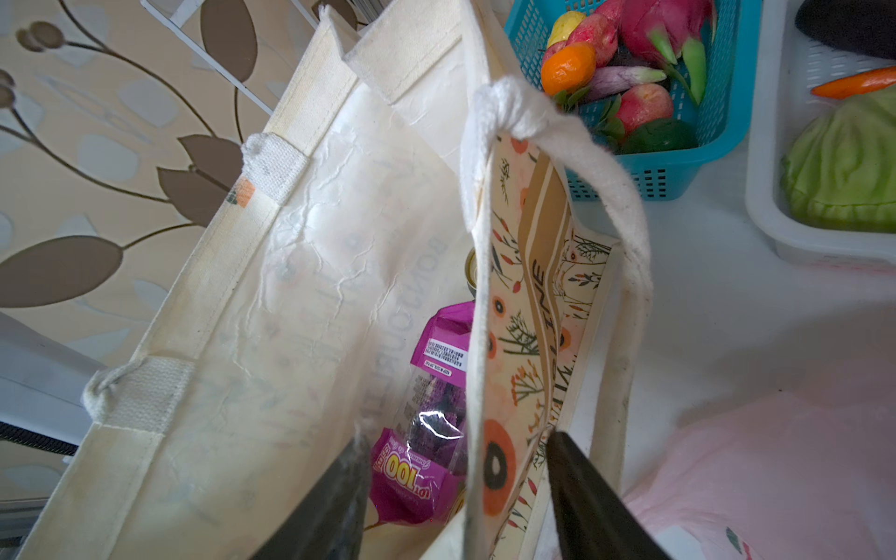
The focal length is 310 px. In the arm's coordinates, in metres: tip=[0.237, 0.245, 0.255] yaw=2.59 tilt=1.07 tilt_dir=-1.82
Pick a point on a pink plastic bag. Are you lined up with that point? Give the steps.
Pink plastic bag: pixel (773, 479)
Spot straight below the gripper: (586, 460)
Offset right in the image ~ 0.124 m
Offset up in the image ~ -0.014 m
Image right, in the arm's axes = (cos(yaw), sin(yaw)) = (cos(2.59), sin(2.59)) = (-0.852, 0.524)
Image up, in the arm's axes = (-sin(yaw), cos(yaw)) = (-0.524, -0.852)
Move = offset right * image right + offset up * image up = 0.124 * (-0.852, 0.524) + (-0.014) * (-0.524, -0.852) = (-0.098, 0.077) m
Goal = tip + move = (0.237, 0.245) + (-0.098, 0.077) = (0.139, 0.322) m
Length of the move = sqrt((-0.098)**2 + 0.077**2) = 0.125 m
Lined up (within 0.02 m)? 0.125 >= 0.02, so no
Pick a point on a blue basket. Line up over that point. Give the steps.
Blue basket: pixel (664, 171)
Spot straight below the gripper: (586, 460)
Offset right in the image ~ 0.117 m
Offset up in the image ~ 0.200 m
Image right, in the arm's axes = (cos(yaw), sin(yaw)) = (cos(2.59), sin(2.59)) = (-0.852, 0.524)
Image up, in the arm's axes = (-sin(yaw), cos(yaw)) = (-0.524, -0.852)
Move = offset right * image right + offset up * image up = 0.117 * (-0.852, 0.524) + 0.200 * (-0.524, -0.852) = (-0.204, -0.109) m
Goal = tip + move = (0.237, 0.245) + (-0.204, -0.109) = (0.033, 0.136) m
Length of the move = sqrt((-0.204)**2 + (-0.109)**2) = 0.231 m
Lined up before moving (within 0.02 m)? 0.231 >= 0.02, so no
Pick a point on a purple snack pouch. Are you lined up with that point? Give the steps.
Purple snack pouch: pixel (418, 456)
Spot straight below the gripper: (586, 460)
Offset right in the image ~ -0.097 m
Offset up in the image ~ 0.003 m
Image right, in the arm's axes = (cos(yaw), sin(yaw)) = (cos(2.59), sin(2.59)) = (-0.852, 0.524)
Image up, in the arm's axes = (-sin(yaw), cos(yaw)) = (-0.524, -0.852)
Move = offset right * image right + offset up * image up = -0.097 * (-0.852, 0.524) + 0.003 * (-0.524, -0.852) = (0.081, -0.053) m
Goal = tip + move = (0.237, 0.245) + (0.081, -0.053) = (0.318, 0.192) m
Length of the move = sqrt(0.081**2 + (-0.053)**2) = 0.097 m
Lined up (within 0.02 m)? 0.097 >= 0.02, so no
